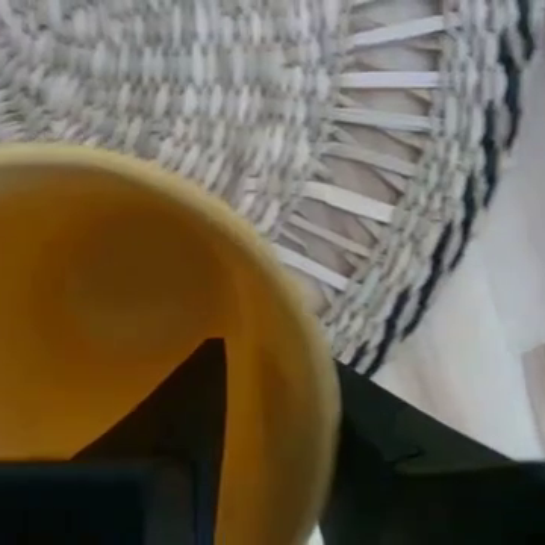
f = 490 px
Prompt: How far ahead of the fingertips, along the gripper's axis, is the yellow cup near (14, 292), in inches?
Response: roughly 0.7 in

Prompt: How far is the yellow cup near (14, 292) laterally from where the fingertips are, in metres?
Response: 0.061 m to the left

